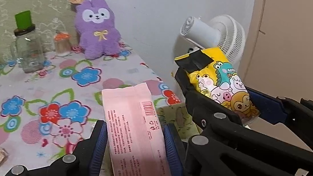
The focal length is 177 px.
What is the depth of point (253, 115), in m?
0.107
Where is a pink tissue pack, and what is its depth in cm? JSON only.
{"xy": [135, 138], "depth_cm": 11.3}
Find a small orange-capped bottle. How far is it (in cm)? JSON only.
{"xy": [62, 44], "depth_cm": 54.5}
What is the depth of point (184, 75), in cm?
13.4
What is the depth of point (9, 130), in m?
0.300
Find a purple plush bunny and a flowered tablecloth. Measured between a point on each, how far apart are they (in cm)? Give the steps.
Purple plush bunny: at (98, 30), depth ≈ 52.7 cm
Flowered tablecloth: at (32, 107), depth ≈ 36.2 cm
Offset across the image ≈ 25.5 cm
Depth offset = 52.7 - 36.2 = 16.5 cm
Straight-line distance = sqrt(offset across the image^2 + depth offset^2) = sqrt(25.5^2 + 16.5^2) = 30.4 cm
